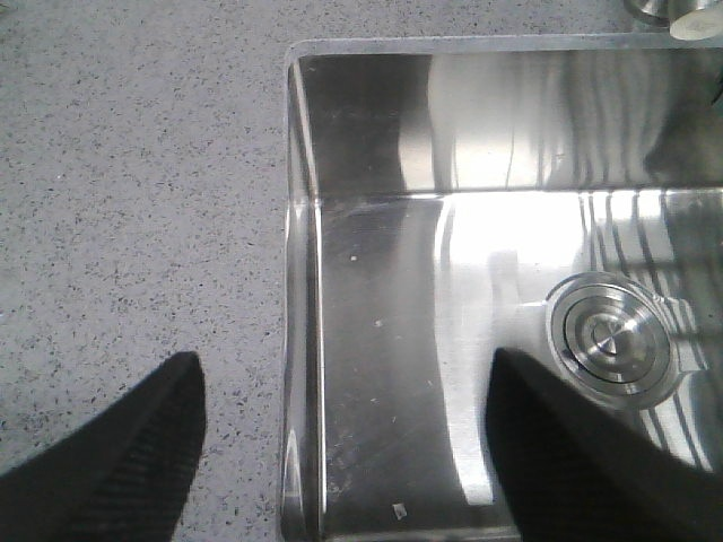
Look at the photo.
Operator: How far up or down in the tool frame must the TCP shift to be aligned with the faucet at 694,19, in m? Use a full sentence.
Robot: The up/down offset of the faucet at 694,19 from the tool axis, in the gripper frame, is 0.076 meters up.
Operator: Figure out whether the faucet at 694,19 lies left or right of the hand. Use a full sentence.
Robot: Compared with the jaws, the faucet at 694,19 is off to the right.
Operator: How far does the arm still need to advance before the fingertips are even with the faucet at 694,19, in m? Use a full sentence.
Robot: The forward distance from the fingertips along the gripper's axis to the faucet at 694,19 is 0.302 meters.
